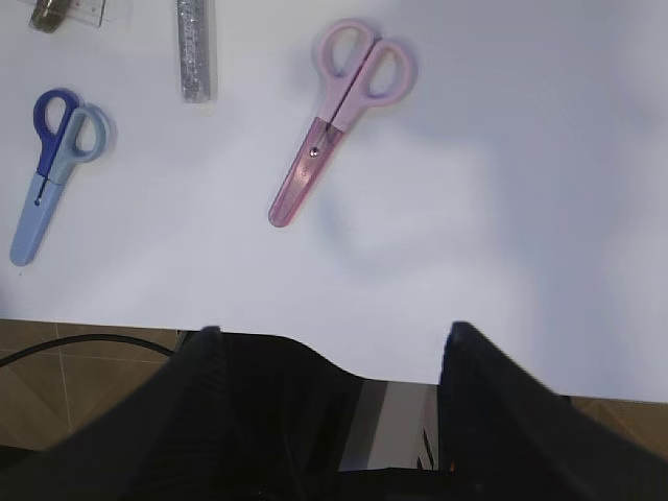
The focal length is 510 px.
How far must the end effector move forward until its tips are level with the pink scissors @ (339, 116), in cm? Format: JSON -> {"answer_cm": 18.3}
